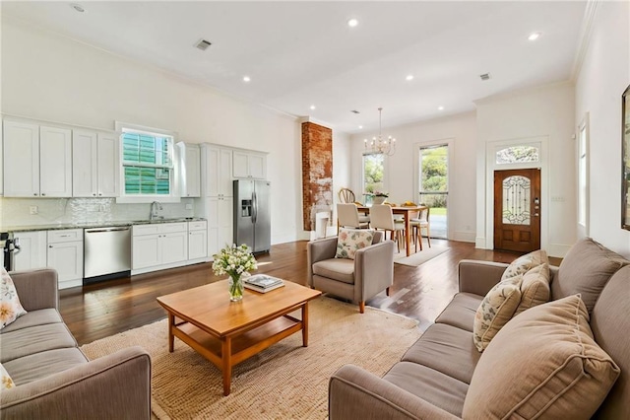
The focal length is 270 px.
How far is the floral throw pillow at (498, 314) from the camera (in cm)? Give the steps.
Edges: (522, 277), (472, 335)
Physical span ≈ 37.1 cm
Span in the image = √((522 − 472)² + (335 − 277)²) = 77 px
Depth = focal length × physical span / span in the image = 270 × 37.1 / 77 = 130.1 cm
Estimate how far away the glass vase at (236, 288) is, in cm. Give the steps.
Edges: (233, 276), (235, 301)
Physical span ≈ 19.7 cm
Span in the image = √((235 − 233)² + (301 − 276)²) = 25 px
Depth = focal length × physical span / span in the image = 270 × 19.7 / 25 = 212.8 cm
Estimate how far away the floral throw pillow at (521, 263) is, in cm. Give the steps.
Edges: (501, 278), (548, 256)
Physical span ≈ 33.2 cm
Span in the image = √((548 − 501)² + (278 − 256)²) = 52 px
Depth = focal length × physical span / span in the image = 270 × 33.2 / 52 = 172.4 cm
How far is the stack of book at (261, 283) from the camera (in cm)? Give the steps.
Edges: (244, 279), (279, 287)
Physical span ≈ 31.4 cm
Span in the image = √((279 − 244)² + (287 − 279)²) = 36 px
Depth = focal length × physical span / span in the image = 270 × 31.4 / 36 = 235.5 cm
